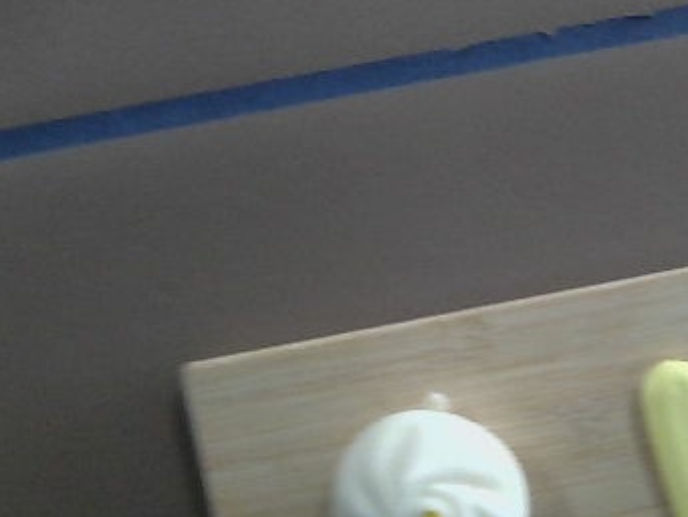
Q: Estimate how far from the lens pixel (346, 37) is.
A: 32.8 cm.
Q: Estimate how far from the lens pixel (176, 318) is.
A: 32.4 cm.
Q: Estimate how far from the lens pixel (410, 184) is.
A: 32.1 cm.
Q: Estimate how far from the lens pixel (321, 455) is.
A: 29.9 cm.
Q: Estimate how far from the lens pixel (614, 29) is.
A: 32.1 cm.
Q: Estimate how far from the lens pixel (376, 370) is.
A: 30.0 cm.
